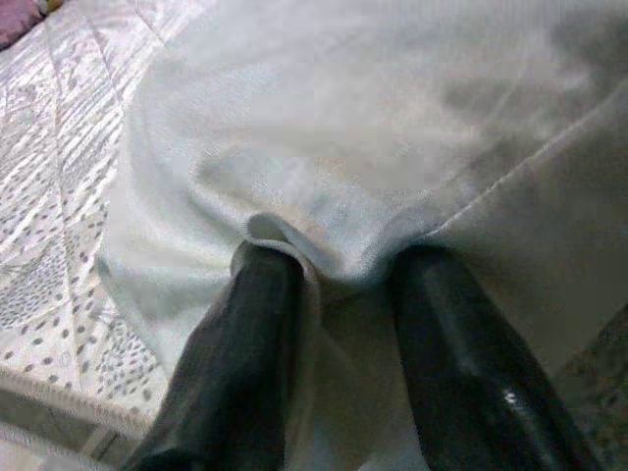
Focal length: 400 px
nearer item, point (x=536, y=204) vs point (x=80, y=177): point (x=536, y=204)
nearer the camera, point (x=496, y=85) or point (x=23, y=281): point (x=496, y=85)
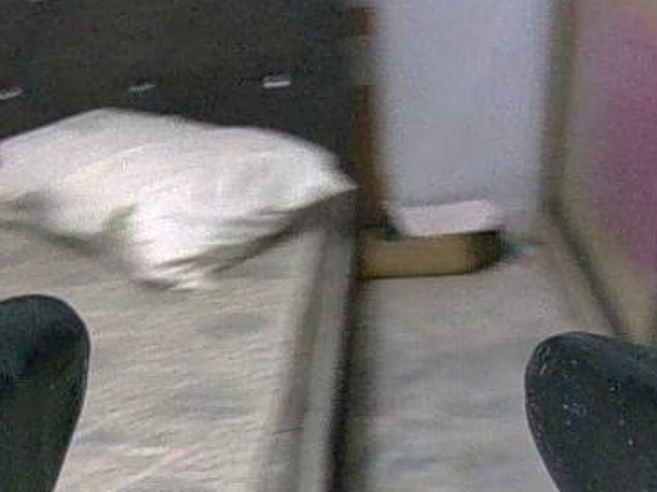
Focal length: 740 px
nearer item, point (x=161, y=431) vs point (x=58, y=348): point (x=58, y=348)
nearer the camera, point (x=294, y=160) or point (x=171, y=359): point (x=171, y=359)
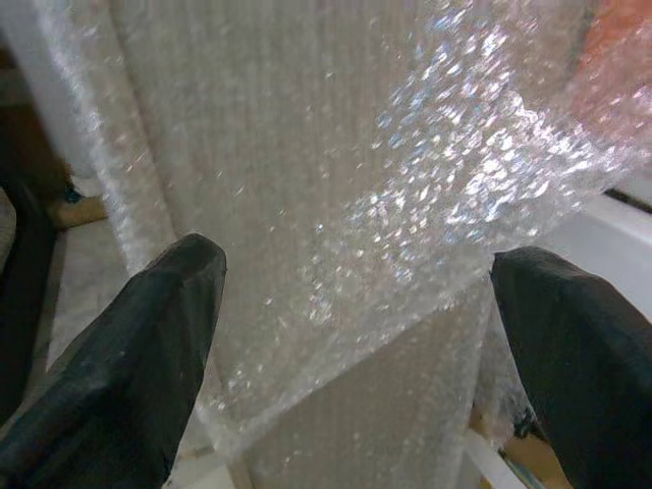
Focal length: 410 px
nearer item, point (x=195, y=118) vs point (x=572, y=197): point (x=195, y=118)
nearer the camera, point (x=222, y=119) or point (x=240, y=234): point (x=222, y=119)
